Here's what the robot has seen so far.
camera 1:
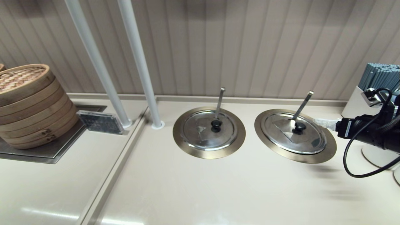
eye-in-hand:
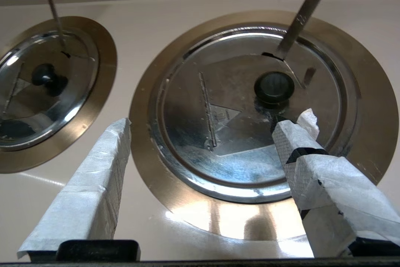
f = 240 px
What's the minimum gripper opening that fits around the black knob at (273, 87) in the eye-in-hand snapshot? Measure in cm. 4.4cm
